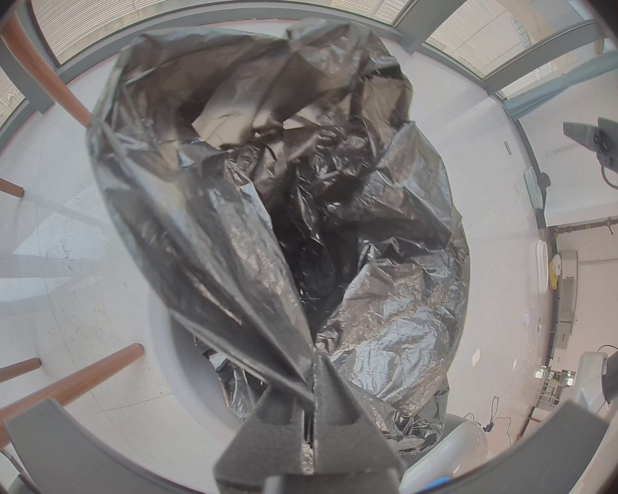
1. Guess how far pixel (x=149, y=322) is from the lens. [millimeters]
around 246 mm
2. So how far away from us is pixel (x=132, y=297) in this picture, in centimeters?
around 24.2 cm
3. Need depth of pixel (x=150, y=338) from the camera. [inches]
around 9.5 in
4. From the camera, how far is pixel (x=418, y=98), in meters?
around 0.555 m
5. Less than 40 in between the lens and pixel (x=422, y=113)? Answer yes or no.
yes
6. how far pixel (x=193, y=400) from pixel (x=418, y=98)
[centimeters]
around 110.9 cm
